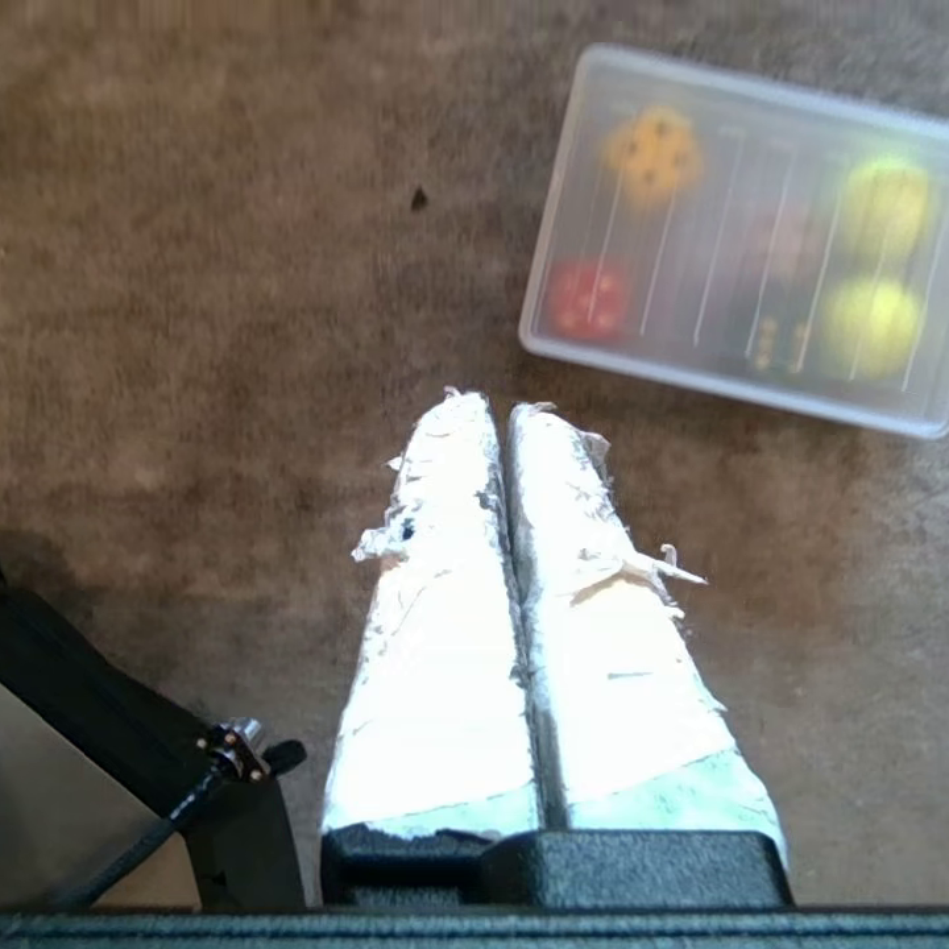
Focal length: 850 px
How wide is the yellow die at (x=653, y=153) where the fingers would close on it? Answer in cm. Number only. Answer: 5.3
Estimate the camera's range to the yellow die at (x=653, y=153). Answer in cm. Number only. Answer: 51.9
